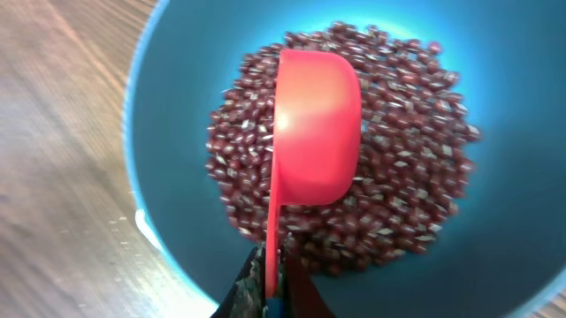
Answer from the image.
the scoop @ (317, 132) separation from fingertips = 4 cm
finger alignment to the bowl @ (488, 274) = right 7 cm / down 1 cm
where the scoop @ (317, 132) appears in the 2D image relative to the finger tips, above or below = above
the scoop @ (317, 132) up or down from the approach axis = up
